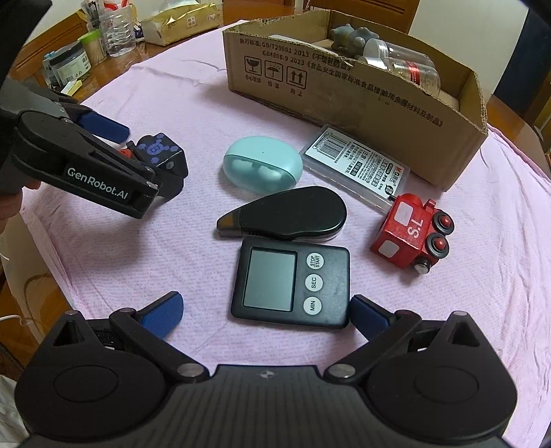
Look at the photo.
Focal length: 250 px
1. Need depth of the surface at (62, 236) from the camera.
0.166 m.
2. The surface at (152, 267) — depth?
Looks like 0.158 m.
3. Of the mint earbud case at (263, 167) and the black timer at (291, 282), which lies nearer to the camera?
the black timer
